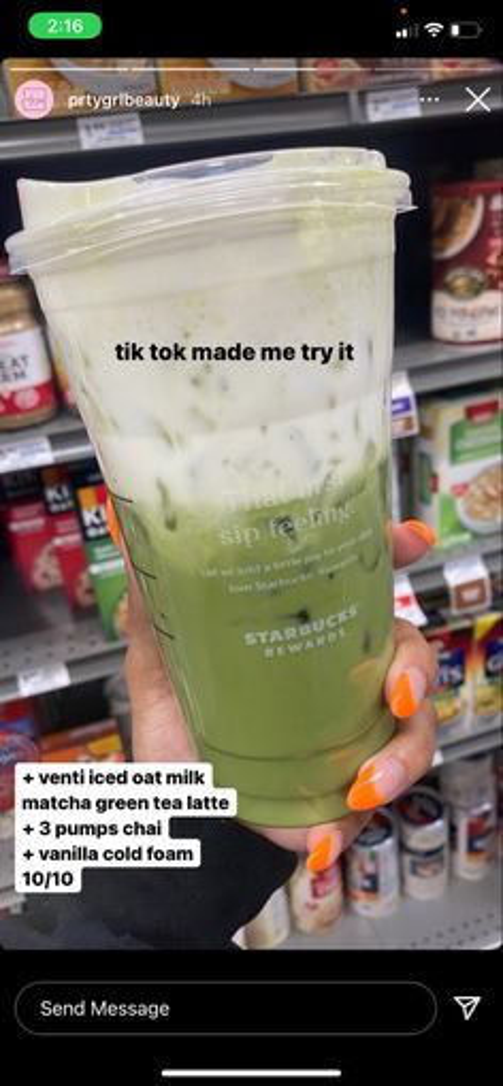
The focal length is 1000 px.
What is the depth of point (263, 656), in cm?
28.4
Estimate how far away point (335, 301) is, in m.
0.255
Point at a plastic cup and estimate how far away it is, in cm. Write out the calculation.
Location: (246, 443)
Edges: (195, 162), (310, 820)
Apparent size = sqrt((310 - 195)^2 + (820 - 162)^2) = 668 px
Actual size: about 17.5 cm
Distance from the camera = focal length * actual size / apparent size = 1000 * 17.5 / 668 = 26.2 cm
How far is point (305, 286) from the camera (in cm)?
24.9
